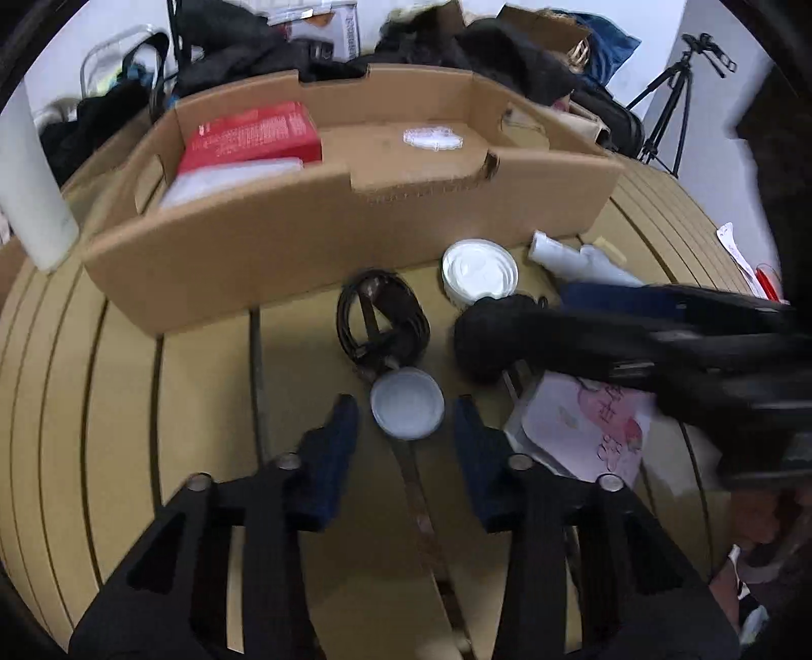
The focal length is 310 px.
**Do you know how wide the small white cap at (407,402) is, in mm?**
29 mm, roughly.

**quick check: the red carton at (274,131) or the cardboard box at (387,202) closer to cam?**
The cardboard box, it seems.

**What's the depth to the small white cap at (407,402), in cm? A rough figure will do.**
It's roughly 12 cm from the lens.

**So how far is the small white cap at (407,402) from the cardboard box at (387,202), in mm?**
Roughly 83 mm.

